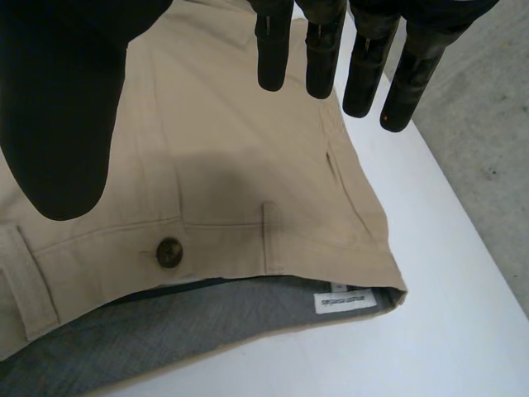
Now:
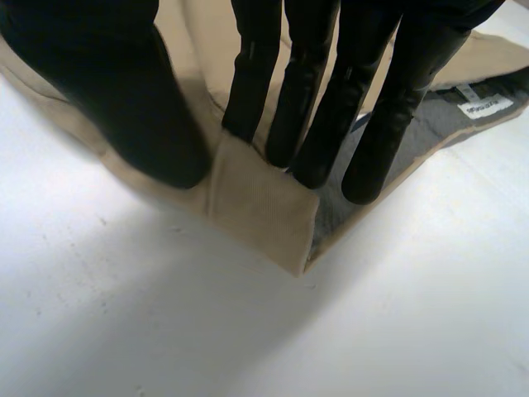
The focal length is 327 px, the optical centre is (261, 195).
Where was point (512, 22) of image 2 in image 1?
[423, 187]
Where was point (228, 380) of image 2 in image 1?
out of view
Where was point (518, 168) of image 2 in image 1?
[348, 357]
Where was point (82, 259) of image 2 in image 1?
out of view
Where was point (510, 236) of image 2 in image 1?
out of view
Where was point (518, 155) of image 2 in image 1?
[356, 341]
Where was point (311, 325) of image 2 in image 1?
out of view
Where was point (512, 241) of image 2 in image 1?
out of view
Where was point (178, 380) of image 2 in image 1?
out of view
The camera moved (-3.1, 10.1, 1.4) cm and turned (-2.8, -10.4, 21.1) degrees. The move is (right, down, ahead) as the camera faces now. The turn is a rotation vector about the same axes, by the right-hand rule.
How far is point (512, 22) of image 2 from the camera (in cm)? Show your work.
Same point in image 1: (423, 187)
Lens distortion: small
Without the rotation = (423, 187) rotated by (2.8, 10.4, -21.1) degrees = (486, 93)
Parallax in y = 93 - 22 = 71 px
Pixels from centre = 93 - 195 = -102 px
Depth = (focal length * move down - pixels from centre * move ahead) / parallax = (327 * 10.1 - (-102) * 1.4) / 71 = (3302.7 - (-142.8)) / 71 = 3445.5 / 71 = 48.5 cm
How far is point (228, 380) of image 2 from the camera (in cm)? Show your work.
Same point in image 1: out of view, so can't triangulate
Depth by eye ~ 11.8 cm
